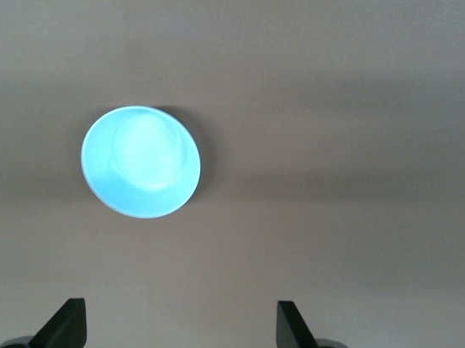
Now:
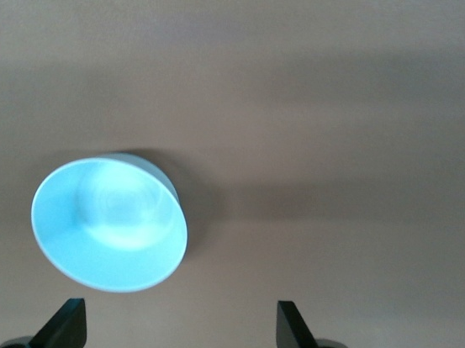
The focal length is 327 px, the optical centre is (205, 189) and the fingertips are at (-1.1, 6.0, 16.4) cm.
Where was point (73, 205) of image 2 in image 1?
[109, 151]
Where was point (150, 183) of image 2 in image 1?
[173, 131]
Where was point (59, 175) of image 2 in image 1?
[106, 119]
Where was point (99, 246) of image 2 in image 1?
[128, 186]
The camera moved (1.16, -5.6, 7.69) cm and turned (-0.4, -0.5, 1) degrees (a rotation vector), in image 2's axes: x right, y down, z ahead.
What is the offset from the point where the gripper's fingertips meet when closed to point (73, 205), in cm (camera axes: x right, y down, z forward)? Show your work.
Match in image 1: (109, 151)
Lens distortion: small
Without the rotation = (109, 151) rotated by (0.4, 0.5, -1) degrees = (111, 150)
Shift in y = 150 − 205 = -55 px
Pixels from centre = 150 − 189 = -39 px
Depth = (focal length × move down − pixels from centre × move ahead) ÷ shift = (327 × (-5.6) − (-39) × 7.69) ÷ (-55) = (-1831.2 − (-299.91)) ÷ (-55) = -1531.29 ÷ (-55) = 27.8 cm
Right of the camera = (x − centre x) × depth ÷ focal length = (73 − 205) × 27.8 ÷ 327 = -11.2 cm
Down from the camera = (y − centre y) × depth ÷ focal length = (205 − 189) × 27.8 ÷ 327 = 1.4 cm
Offset = (right, down, depth) − fingertips = (-11.2, 1.4, 27.8) − (-1.1, 6.0, 16.4) = (-10.1, -4.6, 11.4) cm
Between the fingers? no
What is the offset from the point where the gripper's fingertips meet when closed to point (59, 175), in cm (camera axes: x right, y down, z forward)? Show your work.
Match in image 1: (106, 119)
Lens distortion: small
Without the rotation = (106, 119) rotated by (0.4, 0.5, -1) degrees = (108, 119)
Shift in y = 119 − 175 = -56 px
Pixels from centre = 119 − 189 = -70 px
Depth = (focal length × move down − pixels from centre × move ahead) ÷ shift = (327 × (-5.6) − (-70) × 7.69) ÷ (-56) = (-1831.2 − (-538.3)) ÷ (-56) = -1292.9 ÷ (-56) = 23.1 cm
Right of the camera = (x − centre x) × depth ÷ focal length = (59 − 205) × 23.1 ÷ 327 = -10.3 cm
Down from the camera = (y − centre y) × depth ÷ focal length = (175 − 189) × 23.1 ÷ 327 = -1.0 cm
Offset = (right, down, depth) − fingertips = (-10.3, -1.0, 23.1) − (-1.1, 6.0, 16.4) = (-9.2, -7.0, 6.7) cm
Between the fingers? no
